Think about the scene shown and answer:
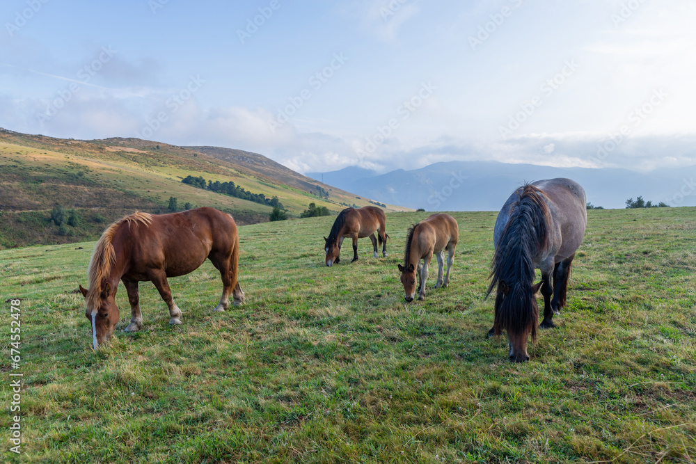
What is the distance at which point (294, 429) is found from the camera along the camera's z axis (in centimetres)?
345

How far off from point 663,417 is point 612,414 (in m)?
0.41

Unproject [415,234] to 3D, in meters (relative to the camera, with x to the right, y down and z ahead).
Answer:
(1.78, 0.06, 8.46)

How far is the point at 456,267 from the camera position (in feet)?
39.5

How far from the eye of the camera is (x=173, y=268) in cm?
718

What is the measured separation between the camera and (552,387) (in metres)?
3.81

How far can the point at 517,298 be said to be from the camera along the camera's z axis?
4.48 meters

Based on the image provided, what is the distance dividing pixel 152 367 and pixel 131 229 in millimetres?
3049

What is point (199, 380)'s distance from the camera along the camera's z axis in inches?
184

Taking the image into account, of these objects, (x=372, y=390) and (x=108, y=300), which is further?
(x=108, y=300)

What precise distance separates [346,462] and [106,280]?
5.63 metres

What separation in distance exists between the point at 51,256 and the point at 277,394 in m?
26.9

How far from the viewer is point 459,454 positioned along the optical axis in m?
2.89

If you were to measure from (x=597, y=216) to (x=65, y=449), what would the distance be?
38201 mm

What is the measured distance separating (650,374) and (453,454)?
2.94m

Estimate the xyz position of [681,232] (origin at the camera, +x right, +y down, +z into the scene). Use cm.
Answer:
(1599, 0, 1527)

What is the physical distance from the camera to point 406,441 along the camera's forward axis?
10.2ft

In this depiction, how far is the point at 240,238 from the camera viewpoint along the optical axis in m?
27.7

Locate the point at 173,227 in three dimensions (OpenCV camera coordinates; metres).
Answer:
(-3.93, -0.11, 7.19)

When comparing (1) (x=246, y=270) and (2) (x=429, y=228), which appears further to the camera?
(1) (x=246, y=270)

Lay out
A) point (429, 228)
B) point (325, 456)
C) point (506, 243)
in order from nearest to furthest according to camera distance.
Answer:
point (325, 456) → point (506, 243) → point (429, 228)

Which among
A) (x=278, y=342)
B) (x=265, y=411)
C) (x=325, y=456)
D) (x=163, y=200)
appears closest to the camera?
(x=325, y=456)
